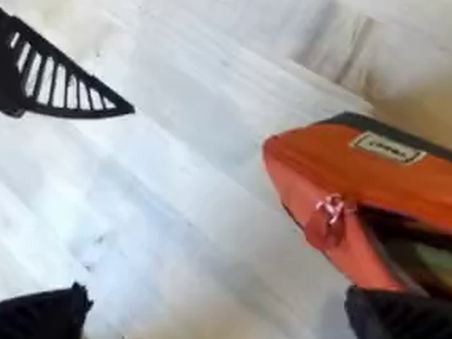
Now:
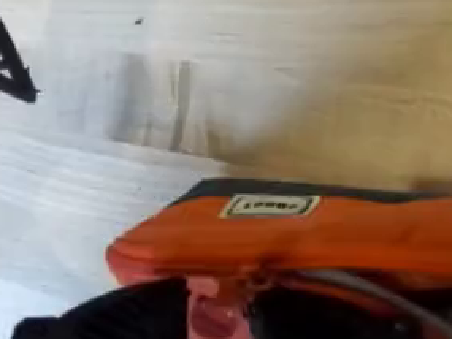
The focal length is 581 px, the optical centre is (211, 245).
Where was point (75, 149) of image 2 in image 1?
[263, 58]
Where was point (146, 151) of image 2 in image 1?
[316, 77]
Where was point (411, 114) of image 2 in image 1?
out of view
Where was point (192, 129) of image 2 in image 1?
[356, 71]
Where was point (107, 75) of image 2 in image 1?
[308, 8]
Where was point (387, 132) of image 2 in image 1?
out of view
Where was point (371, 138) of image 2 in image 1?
out of view
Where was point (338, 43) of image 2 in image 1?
out of view
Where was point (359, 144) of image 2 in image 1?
out of view
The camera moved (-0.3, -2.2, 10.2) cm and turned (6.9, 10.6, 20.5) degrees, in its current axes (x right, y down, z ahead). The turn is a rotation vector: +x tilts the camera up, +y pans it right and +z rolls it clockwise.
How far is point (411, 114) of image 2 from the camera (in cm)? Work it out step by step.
Match in image 1: out of view, so can't triangulate
Estimated depth ≈ 25.7 cm
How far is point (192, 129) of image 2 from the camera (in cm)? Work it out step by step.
Match in image 1: (356, 71)
Lens distortion: small
Corrected for the turn = (356, 71) rotated by (-6.9, -10.6, -20.5) degrees = (191, 127)
Parallax in y = 127 − 129 = -2 px, too small to triangulate
Estimated depth ≈ 29.9 cm
